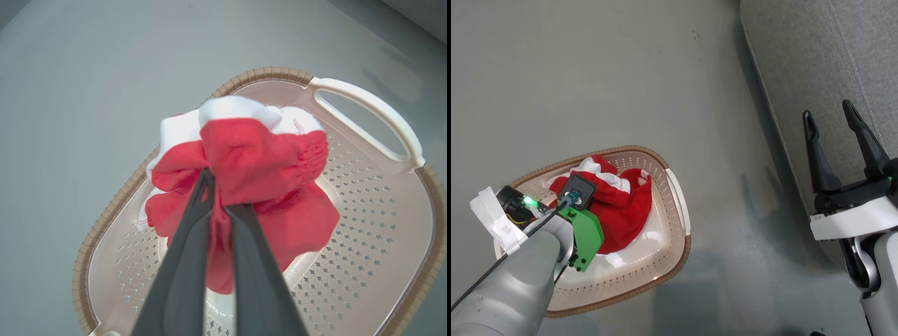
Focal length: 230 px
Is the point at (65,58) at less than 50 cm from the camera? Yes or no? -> yes
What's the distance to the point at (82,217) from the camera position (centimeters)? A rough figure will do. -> 32 cm
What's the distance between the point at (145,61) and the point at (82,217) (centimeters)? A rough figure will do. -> 26 cm
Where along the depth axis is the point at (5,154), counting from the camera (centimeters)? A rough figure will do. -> 33 cm
